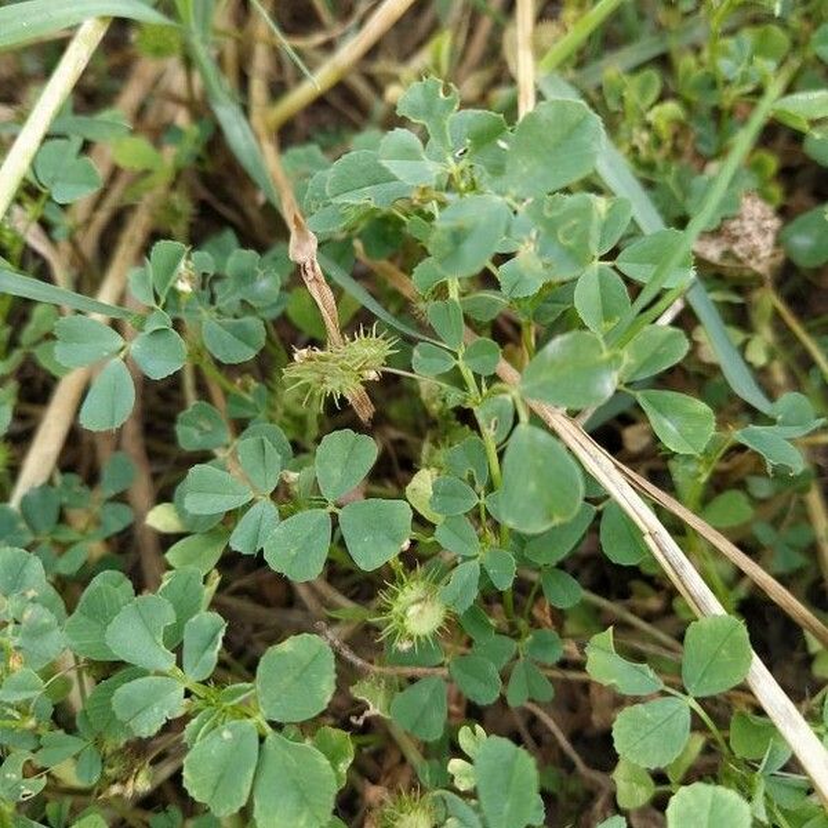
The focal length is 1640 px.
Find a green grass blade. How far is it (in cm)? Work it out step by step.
Location: (650, 225)
Endpoints: (556, 76), (766, 413)
Apparent size = √((766 - 556)² + (413 - 76)²) = 397 px
Actual size ≈ 5.8 cm
Distance = focal length · actual size / apparent size = 1640 · 5.8 / 397 = 24.0 cm
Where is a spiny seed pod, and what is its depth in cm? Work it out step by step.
Location: (340, 366)
Endpoints: (287, 385), (392, 348)
Apparent size = √((392 - 287)² + (385 - 348)²) = 111 px
Actual size ≈ 1.4 cm
Distance = focal length · actual size / apparent size = 1640 · 1.4 / 111 = 20.7 cm
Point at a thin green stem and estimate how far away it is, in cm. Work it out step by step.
Location: (707, 204)
Endpoints: (616, 345), (795, 64)
Apparent size = √((795 - 616)² + (345 - 64)²) = 333 px
Actual size ≈ 3.9 cm
Distance = focal length · actual size / apparent size = 1640 · 3.9 / 333 = 19.2 cm
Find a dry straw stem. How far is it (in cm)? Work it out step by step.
Location: (80, 380)
Endpoints: (18, 504), (180, 69)
Apparent size = √((180 - 18)² + (504 - 69)²) = 464 px
Actual size ≈ 7.2 cm
Distance = focal length · actual size / apparent size = 1640 · 7.2 / 464 = 25.4 cm
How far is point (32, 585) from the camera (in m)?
0.211
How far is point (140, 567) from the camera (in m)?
0.250
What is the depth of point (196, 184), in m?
0.273
